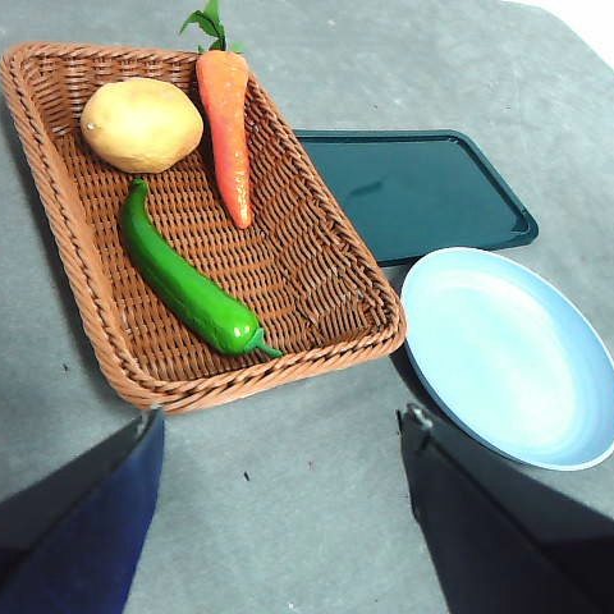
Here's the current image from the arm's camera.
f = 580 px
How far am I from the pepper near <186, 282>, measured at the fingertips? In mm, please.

239

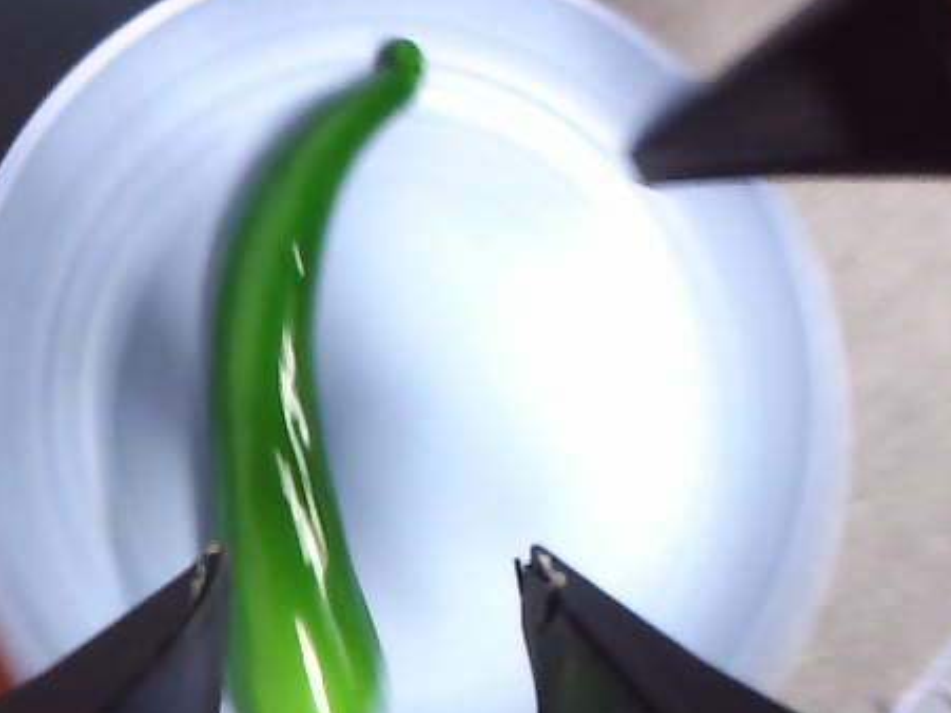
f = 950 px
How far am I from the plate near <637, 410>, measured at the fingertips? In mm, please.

189

